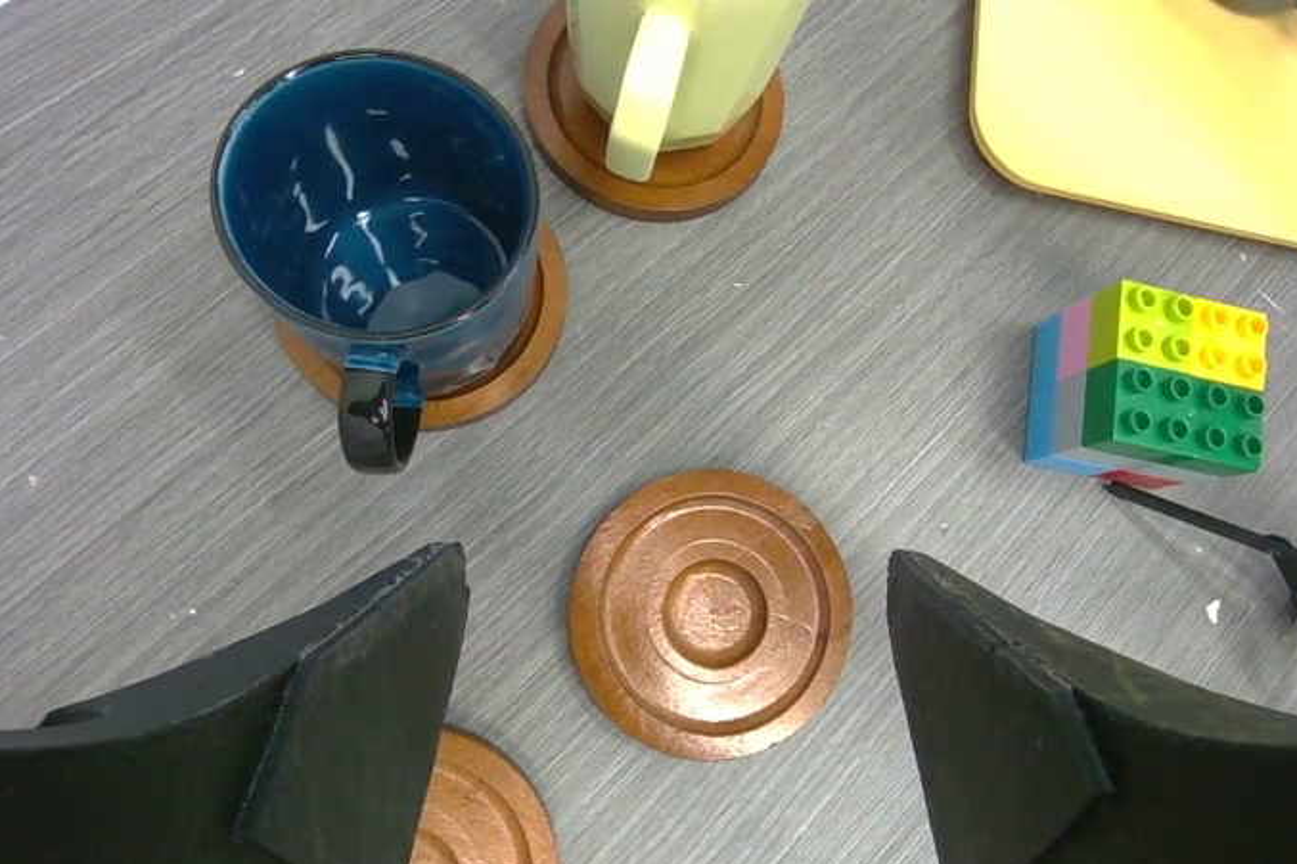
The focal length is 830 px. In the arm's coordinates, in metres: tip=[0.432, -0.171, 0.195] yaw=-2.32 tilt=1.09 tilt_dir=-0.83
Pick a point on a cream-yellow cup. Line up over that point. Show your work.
Cream-yellow cup: at (673, 56)
Where the gripper would land: (611, 604)
Gap right in the image ~ 0.007 m
Gap up in the image ~ 0.153 m
Image right, in the arm's axes = (cos(yaw), sin(yaw)) = (cos(-2.32), sin(-2.32)) = (-0.681, -0.732)
Image up, in the arm's axes = (-sin(yaw), cos(yaw)) = (0.732, -0.681)
Move = gap right * image right + gap up * image up = 0.007 * (-0.681, -0.732) + 0.153 * (0.732, -0.681) = (0.107, -0.109) m
Target = tip + move = (0.432, -0.171) + (0.107, -0.109) = (0.539, -0.280) m
Length of the move = sqrt(0.107**2 + (-0.109)**2) = 0.153 m
Lined up before moving (within 0.02 m)? 0.153 >= 0.02, so no
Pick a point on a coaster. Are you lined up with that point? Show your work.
Coaster: at (713, 589)
Where the gripper would land: (611, 604)
Gap right in the image ~ 0.038 m
Gap up in the image ~ 0.007 m
Image right, in the arm's axes = (cos(yaw), sin(yaw)) = (cos(-2.32), sin(-2.32)) = (-0.681, -0.732)
Image up, in the arm's axes = (-sin(yaw), cos(yaw)) = (0.732, -0.681)
Move = gap right * image right + gap up * image up = 0.038 * (-0.681, -0.732) + 0.007 * (0.732, -0.681) = (-0.021, -0.033) m
Target = tip + move = (0.432, -0.171) + (-0.021, -0.033) = (0.411, -0.204) m
Length of the move = sqrt((-0.021)**2 + (-0.033)**2) = 0.039 m
Lined up (within 0.02 m)? 0.039 >= 0.02, so no
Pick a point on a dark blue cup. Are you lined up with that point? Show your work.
Dark blue cup: at (374, 196)
Where the gripper would land: (611, 604)
Gap right in the image ~ -0.089 m
Gap up in the image ~ 0.138 m
Image right, in the arm's axes = (cos(yaw), sin(yaw)) = (cos(-2.32), sin(-2.32)) = (-0.681, -0.732)
Image up, in the arm's axes = (-sin(yaw), cos(yaw)) = (0.732, -0.681)
Move = gap right * image right + gap up * image up = -0.089 * (-0.681, -0.732) + 0.138 * (0.732, -0.681) = (0.162, -0.029) m
Target = tip + move = (0.432, -0.171) + (0.162, -0.029) = (0.594, -0.200) m
Length of the move = sqrt(0.162**2 + (-0.029)**2) = 0.165 m
Lined up (within 0.02 m)? 0.165 >= 0.02, so no
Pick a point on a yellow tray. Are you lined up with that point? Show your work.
Yellow tray: at (1186, 113)
Where the gripper would land: (611, 604)
Gap right in the image ~ 0.274 m
Gap up in the image ~ 0.238 m
Image right, in the arm's axes = (cos(yaw), sin(yaw)) = (cos(-2.32), sin(-2.32)) = (-0.681, -0.732)
Image up, in the arm's axes = (-sin(yaw), cos(yaw)) = (0.732, -0.681)
Move = gap right * image right + gap up * image up = 0.274 * (-0.681, -0.732) + 0.238 * (0.732, -0.681) = (-0.012, -0.363) m
Target = tip + move = (0.432, -0.171) + (-0.012, -0.363) = (0.420, -0.534) m
Length of the move = sqrt((-0.012)**2 + (-0.363)**2) = 0.363 m
Lined up (within 0.02 m)? 0.363 >= 0.02, so no
